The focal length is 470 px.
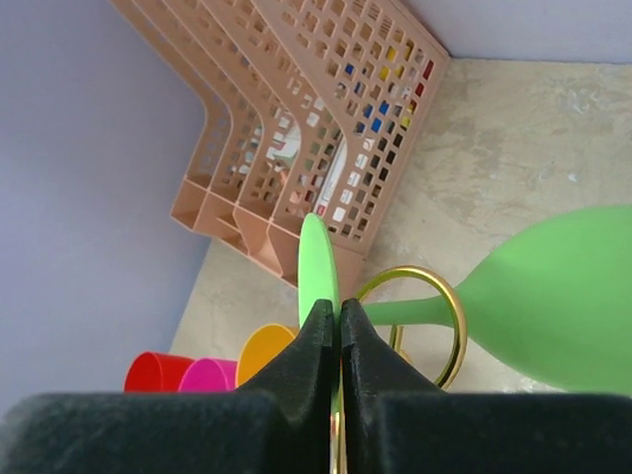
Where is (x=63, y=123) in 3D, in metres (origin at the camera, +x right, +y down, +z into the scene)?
(-0.345, -0.154, 0.657)

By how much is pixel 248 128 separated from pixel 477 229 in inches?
14.68

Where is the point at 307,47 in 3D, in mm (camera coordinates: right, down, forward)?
(-7, -167, 419)

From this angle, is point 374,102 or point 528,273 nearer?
point 528,273

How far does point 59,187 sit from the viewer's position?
676 millimetres

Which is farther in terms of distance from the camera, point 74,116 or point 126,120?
point 126,120

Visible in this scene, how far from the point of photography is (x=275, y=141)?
0.625 metres

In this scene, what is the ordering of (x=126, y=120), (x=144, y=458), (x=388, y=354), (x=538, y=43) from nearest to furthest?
(x=144, y=458) < (x=388, y=354) < (x=538, y=43) < (x=126, y=120)

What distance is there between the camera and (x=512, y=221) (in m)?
0.437

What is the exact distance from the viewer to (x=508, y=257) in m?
0.171

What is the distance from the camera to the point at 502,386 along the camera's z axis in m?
0.404

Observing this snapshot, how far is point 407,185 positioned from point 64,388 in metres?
0.636

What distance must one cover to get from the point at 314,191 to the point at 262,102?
0.129 meters

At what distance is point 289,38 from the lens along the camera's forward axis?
1.330ft

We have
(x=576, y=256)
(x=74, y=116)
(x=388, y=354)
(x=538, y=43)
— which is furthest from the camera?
(x=74, y=116)

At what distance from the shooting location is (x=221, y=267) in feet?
2.496

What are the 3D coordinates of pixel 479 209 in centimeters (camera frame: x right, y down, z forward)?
(16.6, -2.8, 46.5)

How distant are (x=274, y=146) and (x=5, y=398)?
55.6 cm

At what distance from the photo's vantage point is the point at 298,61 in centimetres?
41.6

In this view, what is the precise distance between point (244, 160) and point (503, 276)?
1.868 ft

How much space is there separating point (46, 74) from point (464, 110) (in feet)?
1.749

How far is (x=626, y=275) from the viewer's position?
0.502ft

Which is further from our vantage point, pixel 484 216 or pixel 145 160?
pixel 145 160
